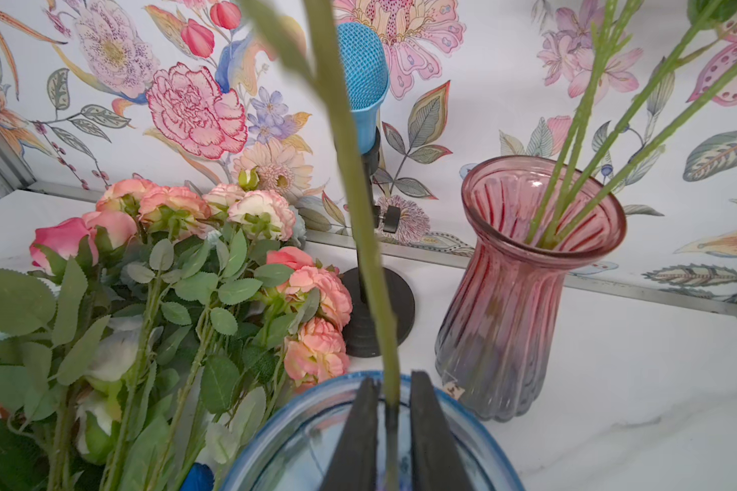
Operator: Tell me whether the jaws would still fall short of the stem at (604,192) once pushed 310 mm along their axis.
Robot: no
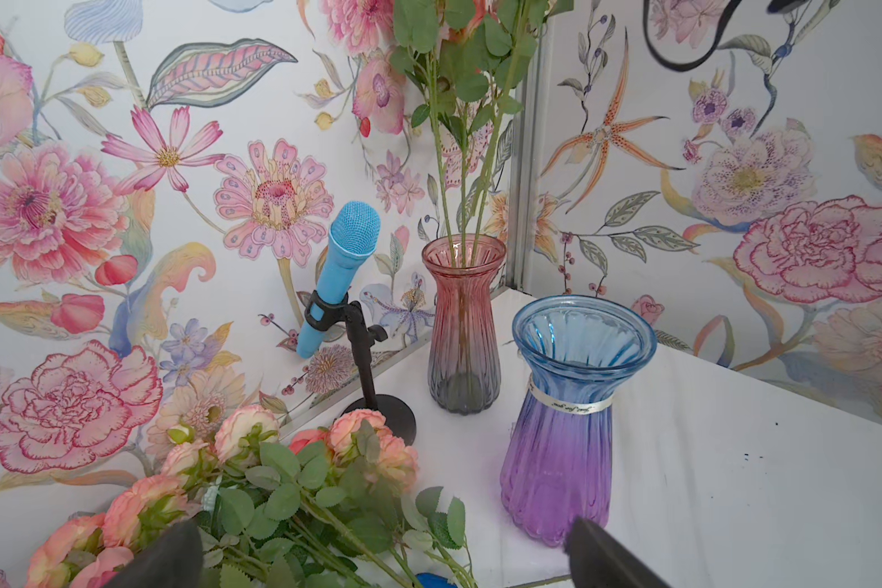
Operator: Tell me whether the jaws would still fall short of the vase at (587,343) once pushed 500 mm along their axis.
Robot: no
